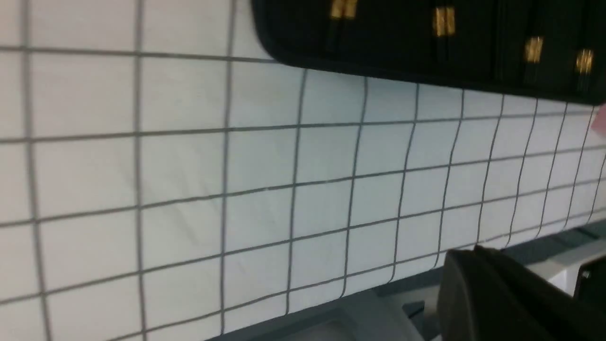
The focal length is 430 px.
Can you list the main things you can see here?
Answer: White checked surface, black object with tan marks, dark shape at lower right, pink item at right edge
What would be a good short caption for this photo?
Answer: Dark object on a checked surface
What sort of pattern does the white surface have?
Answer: A grid of dark lines
Work out whether pixel (455,273) or the point at pixel (378,61) is the more distant one.
Answer: The point at pixel (378,61)
